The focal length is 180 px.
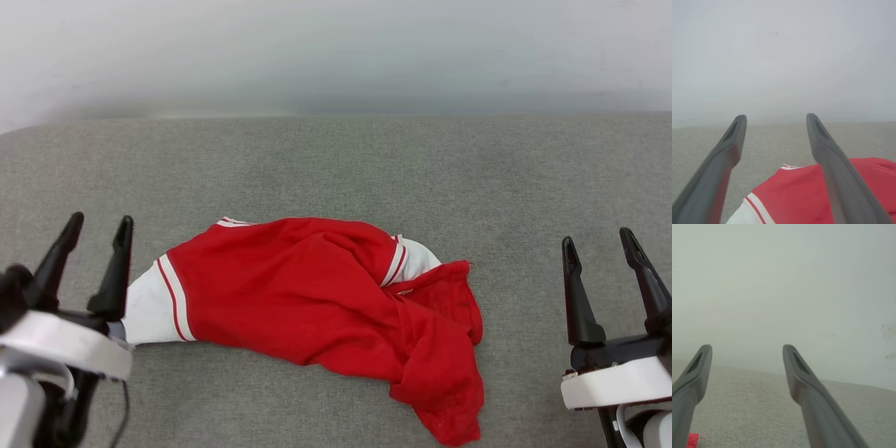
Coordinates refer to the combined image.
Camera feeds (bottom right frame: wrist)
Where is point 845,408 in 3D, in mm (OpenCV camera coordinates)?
(119, 143, 374)

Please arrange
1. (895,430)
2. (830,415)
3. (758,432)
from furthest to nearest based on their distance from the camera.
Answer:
(895,430)
(758,432)
(830,415)

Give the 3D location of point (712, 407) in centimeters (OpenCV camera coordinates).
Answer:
(-12.7, 12.9, 29.6)

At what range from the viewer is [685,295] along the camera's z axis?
0.56 metres

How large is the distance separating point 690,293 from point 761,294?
248 mm

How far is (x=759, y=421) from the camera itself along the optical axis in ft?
0.95

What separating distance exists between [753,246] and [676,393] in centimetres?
55.4

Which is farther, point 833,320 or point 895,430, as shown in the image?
point 833,320

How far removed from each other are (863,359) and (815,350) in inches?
6.34

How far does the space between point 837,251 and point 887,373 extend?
1.439 ft

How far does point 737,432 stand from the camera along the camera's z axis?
25.8cm

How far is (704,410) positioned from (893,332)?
0.61 m

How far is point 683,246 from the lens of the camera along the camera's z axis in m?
0.52

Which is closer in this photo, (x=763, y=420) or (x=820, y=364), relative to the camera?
(x=763, y=420)

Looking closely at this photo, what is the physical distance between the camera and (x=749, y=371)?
456mm

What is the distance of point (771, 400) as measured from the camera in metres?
0.35

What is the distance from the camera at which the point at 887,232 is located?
1.790 feet

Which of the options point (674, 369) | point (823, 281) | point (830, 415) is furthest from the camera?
point (823, 281)

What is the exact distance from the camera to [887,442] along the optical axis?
1.020 ft

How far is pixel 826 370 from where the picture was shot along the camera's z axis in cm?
66.9

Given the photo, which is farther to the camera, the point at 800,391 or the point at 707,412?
the point at 707,412

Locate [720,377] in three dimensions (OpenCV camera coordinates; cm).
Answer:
(-14.9, 9.8, 39.4)

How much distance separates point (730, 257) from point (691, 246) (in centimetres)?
13.1
